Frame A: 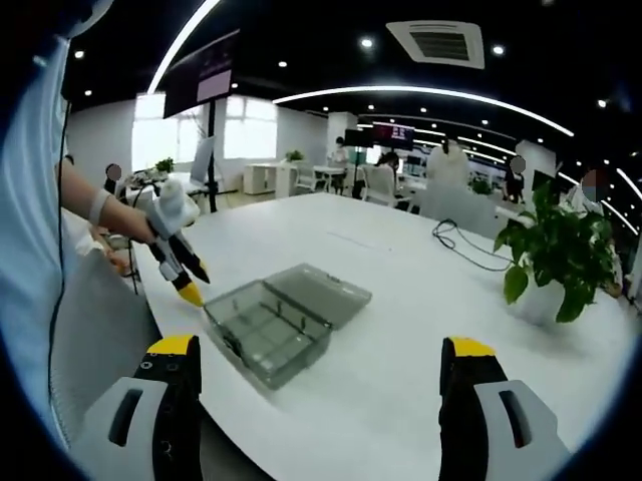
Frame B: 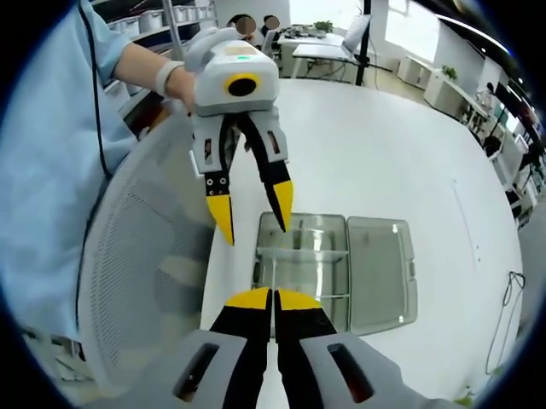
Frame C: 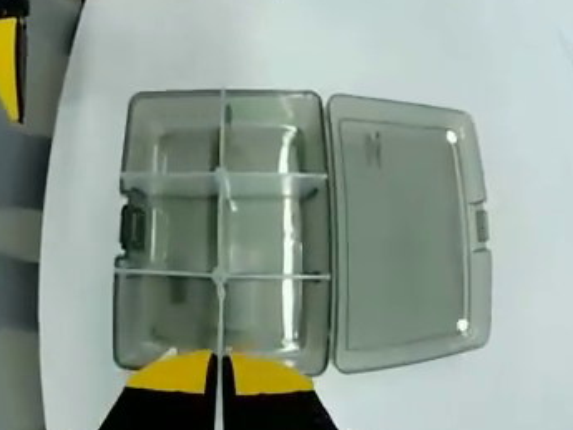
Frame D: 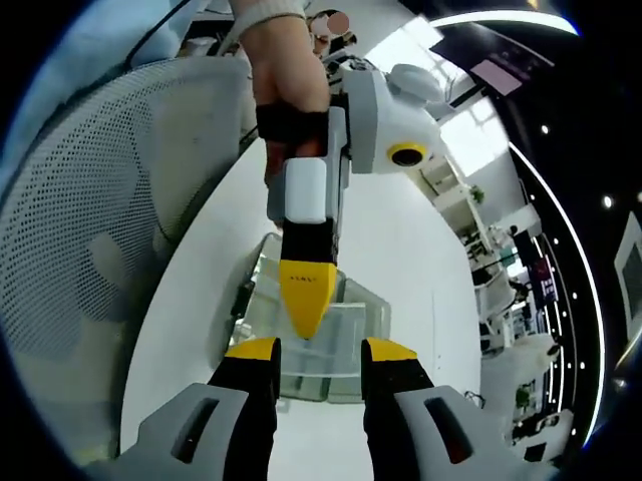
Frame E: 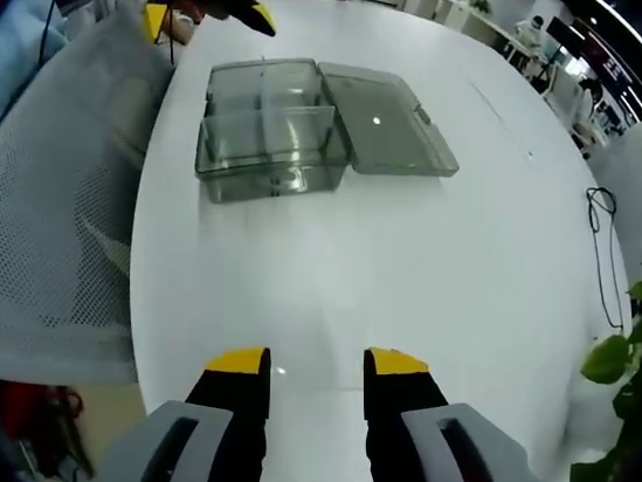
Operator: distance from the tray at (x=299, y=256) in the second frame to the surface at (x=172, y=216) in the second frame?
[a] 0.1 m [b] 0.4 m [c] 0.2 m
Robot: c
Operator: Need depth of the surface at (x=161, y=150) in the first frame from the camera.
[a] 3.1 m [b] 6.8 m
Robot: a
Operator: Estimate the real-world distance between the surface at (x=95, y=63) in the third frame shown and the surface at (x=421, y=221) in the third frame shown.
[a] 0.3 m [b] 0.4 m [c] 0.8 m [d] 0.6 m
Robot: a
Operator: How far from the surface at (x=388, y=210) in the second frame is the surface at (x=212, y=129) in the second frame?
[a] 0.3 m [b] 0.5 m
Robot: a
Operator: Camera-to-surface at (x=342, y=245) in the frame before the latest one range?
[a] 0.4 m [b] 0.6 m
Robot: a
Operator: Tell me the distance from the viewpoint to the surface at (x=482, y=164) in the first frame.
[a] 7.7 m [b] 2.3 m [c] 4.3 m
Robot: c
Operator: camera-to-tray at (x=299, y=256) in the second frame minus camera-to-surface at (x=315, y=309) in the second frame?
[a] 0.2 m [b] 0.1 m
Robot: a
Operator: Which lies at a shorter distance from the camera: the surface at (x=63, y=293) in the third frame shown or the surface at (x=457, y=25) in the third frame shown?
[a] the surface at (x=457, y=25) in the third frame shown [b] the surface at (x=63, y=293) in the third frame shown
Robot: b
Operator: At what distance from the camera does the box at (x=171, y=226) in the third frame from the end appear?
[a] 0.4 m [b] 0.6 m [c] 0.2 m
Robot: c
